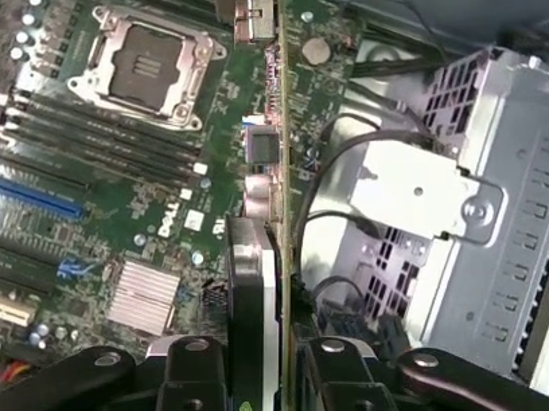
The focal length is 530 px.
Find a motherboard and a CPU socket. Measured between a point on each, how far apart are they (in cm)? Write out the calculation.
Motherboard: pixel (80, 86), depth ≈ 38.6 cm
CPU socket: pixel (148, 61), depth ≈ 38.7 cm
Offset across the image ≈ 5.3 cm
Depth offset = 38.7 − 38.6 = 0.1 cm
Total distance = √(offset across the image² + depth offset²) = √(5.3² + 0.1²) = 5.3 cm
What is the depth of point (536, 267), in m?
0.31
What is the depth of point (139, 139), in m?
0.39
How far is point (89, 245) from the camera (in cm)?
38.4
